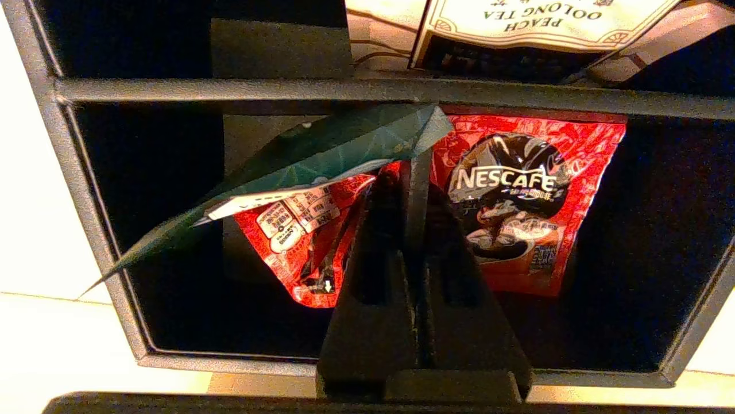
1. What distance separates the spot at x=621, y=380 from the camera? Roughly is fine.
17 cm
